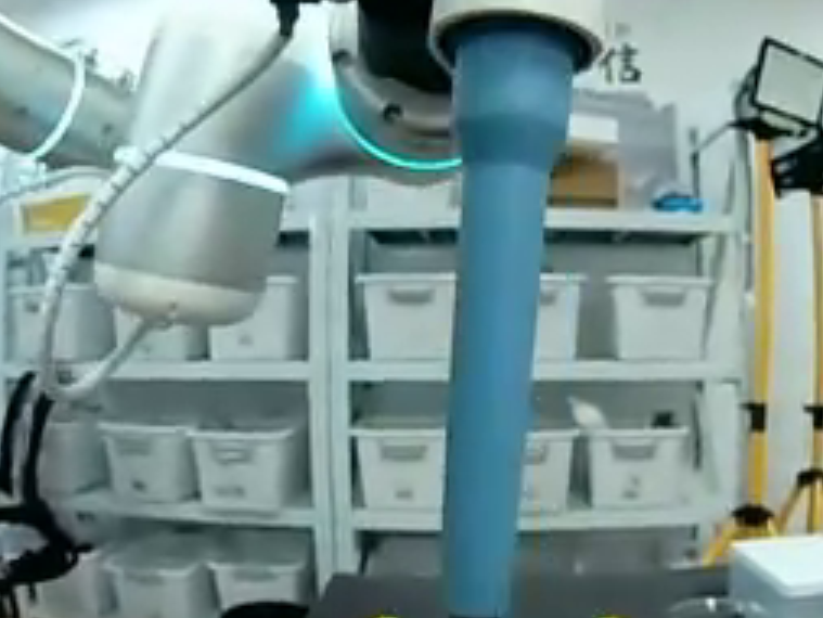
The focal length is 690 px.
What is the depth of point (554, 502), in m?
1.855
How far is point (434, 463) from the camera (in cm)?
185.5
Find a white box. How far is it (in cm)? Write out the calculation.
Position in the image: (658, 310)
Edges: (660, 278), (660, 359)
Size in pixels = 359 - 278 = 81 px
Actual size ≈ 22.6 cm
Distance = focal length · actual size / size in pixels = 690 · 22.6 / 81 = 192.5 cm
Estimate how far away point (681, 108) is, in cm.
234.4
